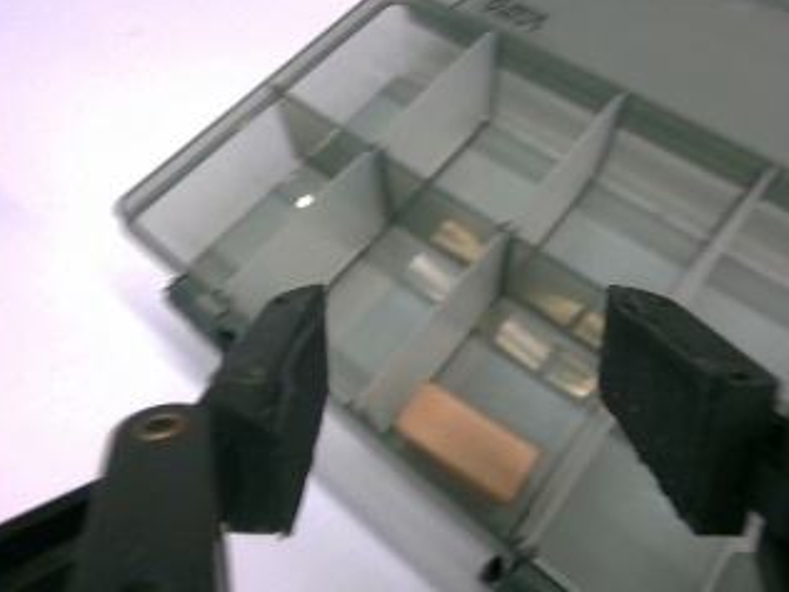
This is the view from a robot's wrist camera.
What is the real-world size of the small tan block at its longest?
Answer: Somewhere around 1.5 inches.
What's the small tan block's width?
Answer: 0.7 inches wide.
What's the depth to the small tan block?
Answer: That's 5.7 inches.
